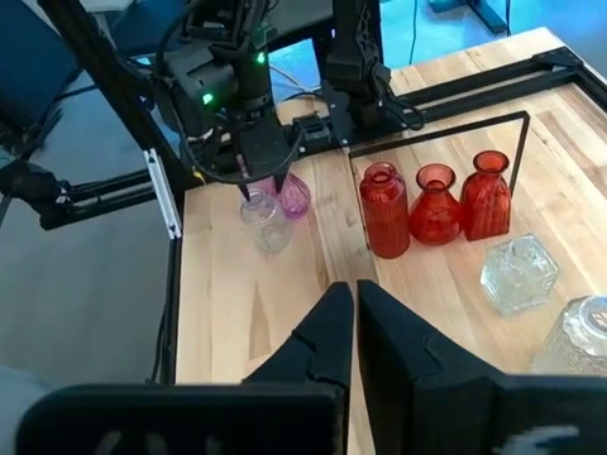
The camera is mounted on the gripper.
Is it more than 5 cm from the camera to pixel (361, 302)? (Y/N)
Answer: Y.
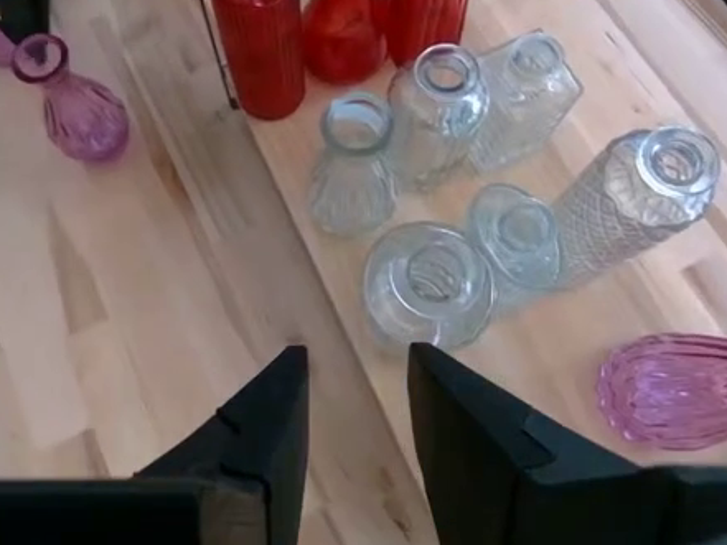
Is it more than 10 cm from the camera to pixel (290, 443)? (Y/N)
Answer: N.
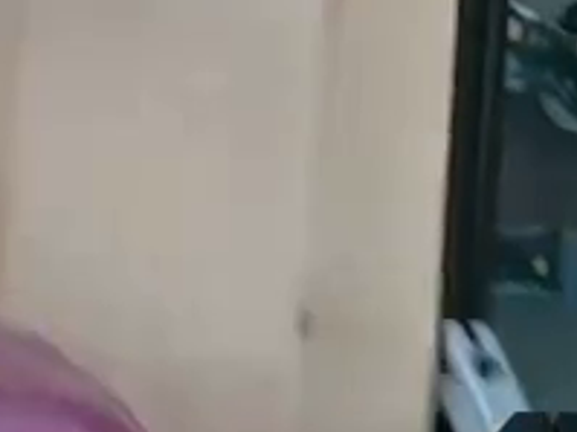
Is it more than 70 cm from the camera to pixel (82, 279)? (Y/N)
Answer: N.
